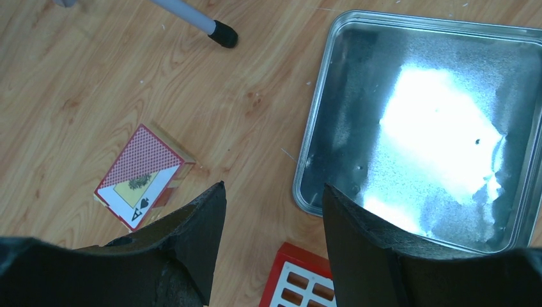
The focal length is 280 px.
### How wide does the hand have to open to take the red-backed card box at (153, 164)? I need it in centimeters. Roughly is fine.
7 centimetres

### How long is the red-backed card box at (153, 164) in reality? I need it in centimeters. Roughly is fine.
10 centimetres

